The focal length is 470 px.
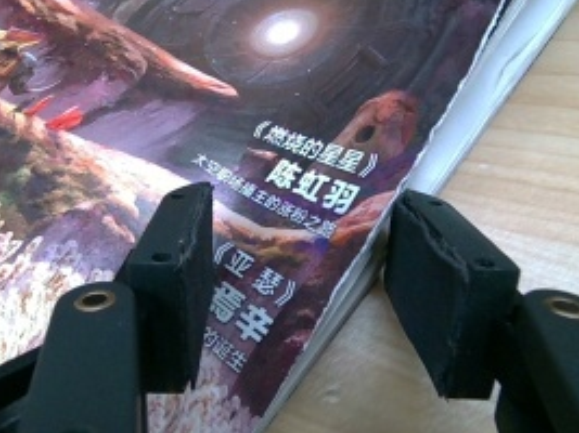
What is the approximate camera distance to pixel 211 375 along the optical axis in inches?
3.39

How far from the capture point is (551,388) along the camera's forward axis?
0.057 meters

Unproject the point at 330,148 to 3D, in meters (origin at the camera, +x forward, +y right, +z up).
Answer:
(0.107, 0.009, 0.015)

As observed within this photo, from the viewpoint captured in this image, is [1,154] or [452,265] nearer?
[452,265]

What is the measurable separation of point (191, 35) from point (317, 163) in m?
0.077

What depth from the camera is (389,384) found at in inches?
4.13

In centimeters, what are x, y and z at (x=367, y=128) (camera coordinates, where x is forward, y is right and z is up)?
(10.8, 1.7, 2.0)

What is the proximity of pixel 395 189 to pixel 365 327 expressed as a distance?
3.2cm

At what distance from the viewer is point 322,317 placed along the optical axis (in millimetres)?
88

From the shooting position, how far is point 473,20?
0.118 meters

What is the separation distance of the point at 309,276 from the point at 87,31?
128 mm

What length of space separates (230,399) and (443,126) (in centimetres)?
7.6

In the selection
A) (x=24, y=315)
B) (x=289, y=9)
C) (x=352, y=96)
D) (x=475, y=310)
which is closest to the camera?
(x=475, y=310)

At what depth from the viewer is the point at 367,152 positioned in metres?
0.104

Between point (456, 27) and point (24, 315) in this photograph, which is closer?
point (24, 315)

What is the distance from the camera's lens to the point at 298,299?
9.0cm

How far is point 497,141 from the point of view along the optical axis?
0.432 feet

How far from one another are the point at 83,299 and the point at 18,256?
48 millimetres

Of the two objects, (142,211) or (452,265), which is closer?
(452,265)

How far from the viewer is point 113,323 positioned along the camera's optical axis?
0.061 m

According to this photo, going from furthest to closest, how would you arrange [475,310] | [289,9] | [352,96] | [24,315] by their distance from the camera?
[289,9], [352,96], [24,315], [475,310]

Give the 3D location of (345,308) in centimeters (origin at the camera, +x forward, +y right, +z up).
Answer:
(9.7, 1.1, -1.9)

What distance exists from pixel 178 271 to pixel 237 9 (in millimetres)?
117
